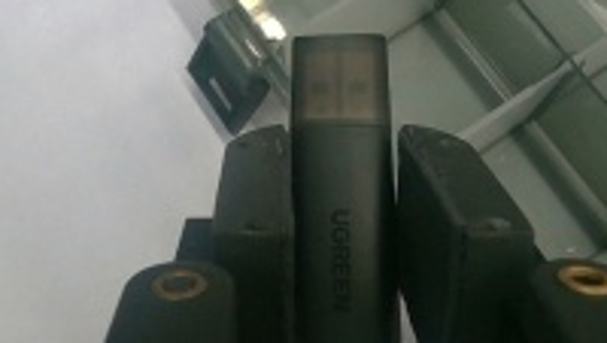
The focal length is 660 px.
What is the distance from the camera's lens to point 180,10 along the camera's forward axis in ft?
0.749

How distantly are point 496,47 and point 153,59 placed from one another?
11.2 cm

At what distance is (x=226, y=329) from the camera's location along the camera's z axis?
2.56 inches

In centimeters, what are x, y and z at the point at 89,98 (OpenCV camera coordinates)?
(-7.1, -2.4, 22.0)

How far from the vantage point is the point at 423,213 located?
0.285ft

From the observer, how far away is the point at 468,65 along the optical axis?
0.718 ft

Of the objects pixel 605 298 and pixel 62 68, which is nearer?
pixel 605 298

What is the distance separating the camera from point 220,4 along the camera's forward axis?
19.2cm

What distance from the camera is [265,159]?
0.094 m

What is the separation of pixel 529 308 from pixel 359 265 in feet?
0.093

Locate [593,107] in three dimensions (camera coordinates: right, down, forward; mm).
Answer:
(77, -17, 176)

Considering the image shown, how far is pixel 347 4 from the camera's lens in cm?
18.4

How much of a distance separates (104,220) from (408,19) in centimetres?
11.7

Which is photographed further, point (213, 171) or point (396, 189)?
point (213, 171)

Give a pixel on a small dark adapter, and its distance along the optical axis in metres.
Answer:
(344, 229), 0.094 metres

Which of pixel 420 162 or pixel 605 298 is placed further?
pixel 420 162

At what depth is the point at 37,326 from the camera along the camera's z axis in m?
0.200

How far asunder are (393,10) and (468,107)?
1.59 inches
